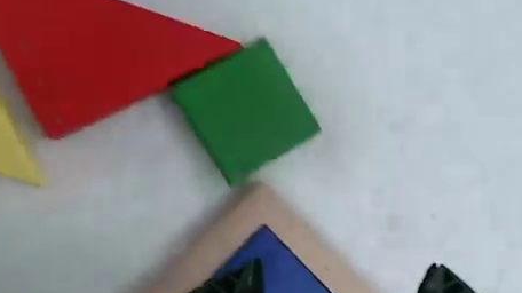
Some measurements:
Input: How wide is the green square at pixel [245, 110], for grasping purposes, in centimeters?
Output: 3.6 cm
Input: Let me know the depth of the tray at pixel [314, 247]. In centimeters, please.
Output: 17.1 cm
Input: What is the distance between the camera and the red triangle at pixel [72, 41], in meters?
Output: 0.163 m
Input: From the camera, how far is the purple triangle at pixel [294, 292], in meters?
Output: 0.170 m
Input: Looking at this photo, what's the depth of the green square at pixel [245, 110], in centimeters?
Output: 16.6 cm
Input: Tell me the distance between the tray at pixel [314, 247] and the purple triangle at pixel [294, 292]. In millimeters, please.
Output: 16 mm
